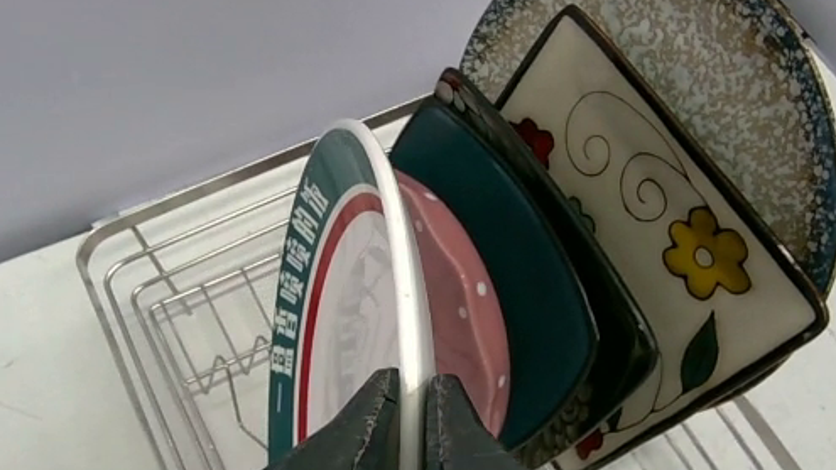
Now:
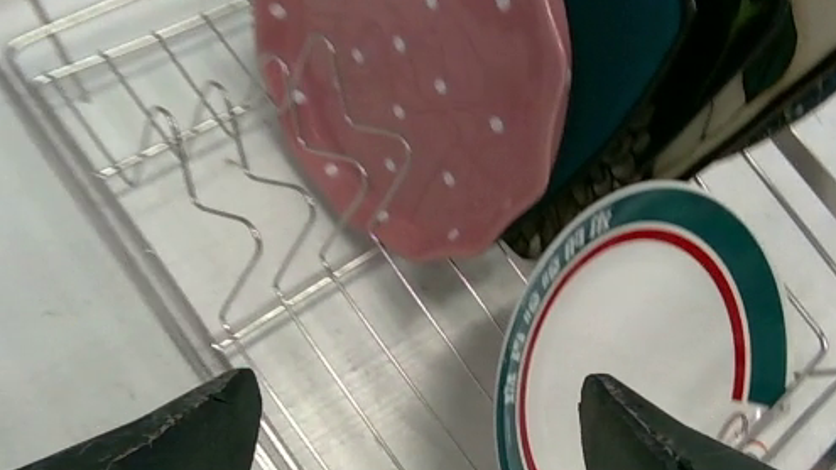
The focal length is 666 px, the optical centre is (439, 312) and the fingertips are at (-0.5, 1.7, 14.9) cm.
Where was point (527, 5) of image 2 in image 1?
[468, 326]
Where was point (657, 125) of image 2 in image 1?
[594, 404]
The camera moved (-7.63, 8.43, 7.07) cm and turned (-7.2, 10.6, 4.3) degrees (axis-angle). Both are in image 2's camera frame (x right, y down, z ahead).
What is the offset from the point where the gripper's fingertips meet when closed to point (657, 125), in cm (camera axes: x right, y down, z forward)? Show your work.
In image 1: (594, 404)
Lens distortion: small
Corrected for the turn = (594, 404) rotated by (7.2, -10.6, -4.3) degrees = (470, 311)
Shift in x = 470 - 657 = -187 px
Pixels from centre = 470 - 439 = 31 px
Depth = (focal length × move right - pixels from centre × move ahead) / shift = (666 × (-7.63) - 31 × 7.07) / (-187) = (-5081.58 - 219.17) / (-187) = -5300.75 / (-187) = 28.3 cm
Right of the camera = (x - centre x) × depth / focal length = (657 - 439) × 28.3 / 666 = 9.3 cm
Down from the camera = (y - centre y) × depth / focal length = (125 - 312) × 28.3 / 666 = -7.9 cm
Offset = (right, down, depth) - fingertips = (9.3, -7.9, 28.3) - (-0.5, 1.7, 14.9) = (9.8, -9.6, 13.4) cm
Between the fingers? no
